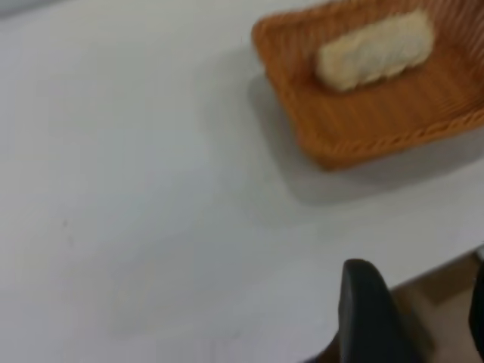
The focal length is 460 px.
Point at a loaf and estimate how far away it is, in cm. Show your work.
Pixel: (375, 52)
Edge pixels: (317, 74), (432, 31)
Size in pixels = sqrt((432 - 317)^2 + (74 - 31)^2) = 123 px
True size: about 14.0 cm
Distance from the camera = focal length * true size / size in pixels = 460 * 14.0 / 123 = 52.4 cm
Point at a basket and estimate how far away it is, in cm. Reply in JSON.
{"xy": [432, 102], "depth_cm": 53.3}
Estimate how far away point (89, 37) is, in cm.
62.8
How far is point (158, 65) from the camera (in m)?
0.600
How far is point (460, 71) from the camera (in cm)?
55.4
